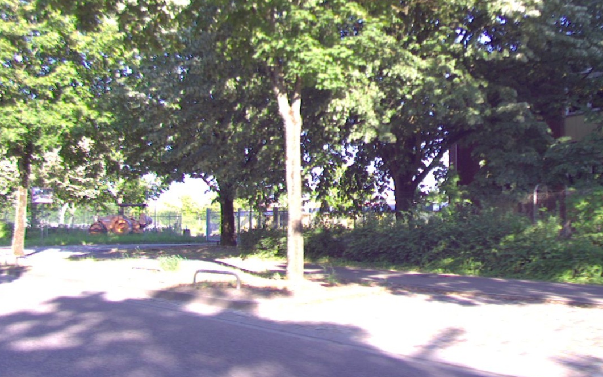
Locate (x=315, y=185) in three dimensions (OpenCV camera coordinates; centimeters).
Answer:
(76, -11, 2718)

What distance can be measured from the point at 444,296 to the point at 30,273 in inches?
500

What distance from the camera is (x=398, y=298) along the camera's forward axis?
10572 millimetres

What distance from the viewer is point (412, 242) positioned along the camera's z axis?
50.9 feet

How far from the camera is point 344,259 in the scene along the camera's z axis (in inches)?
711

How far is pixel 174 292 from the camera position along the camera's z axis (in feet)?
38.1

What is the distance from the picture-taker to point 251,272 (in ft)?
53.0

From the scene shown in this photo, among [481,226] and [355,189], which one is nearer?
[481,226]

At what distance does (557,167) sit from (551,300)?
31.0 feet

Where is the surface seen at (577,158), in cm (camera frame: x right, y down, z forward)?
(815, -88, 1577)

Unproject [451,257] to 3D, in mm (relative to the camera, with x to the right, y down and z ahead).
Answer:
(4048, 1803, 14817)

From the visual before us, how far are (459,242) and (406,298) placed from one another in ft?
16.2

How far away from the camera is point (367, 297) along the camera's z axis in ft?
35.9

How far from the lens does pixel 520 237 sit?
44.0 feet

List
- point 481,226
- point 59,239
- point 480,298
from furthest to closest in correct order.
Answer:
point 59,239 > point 481,226 > point 480,298

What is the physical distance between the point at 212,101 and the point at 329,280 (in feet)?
28.2

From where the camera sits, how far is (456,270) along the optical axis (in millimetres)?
14361

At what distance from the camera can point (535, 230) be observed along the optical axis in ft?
43.7

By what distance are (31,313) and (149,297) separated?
94.1 inches

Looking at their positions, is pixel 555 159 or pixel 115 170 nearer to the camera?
pixel 555 159

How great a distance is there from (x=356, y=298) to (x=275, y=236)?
980 cm

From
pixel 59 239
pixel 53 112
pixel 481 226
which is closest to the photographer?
pixel 481 226

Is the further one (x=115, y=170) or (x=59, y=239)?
(x=59, y=239)
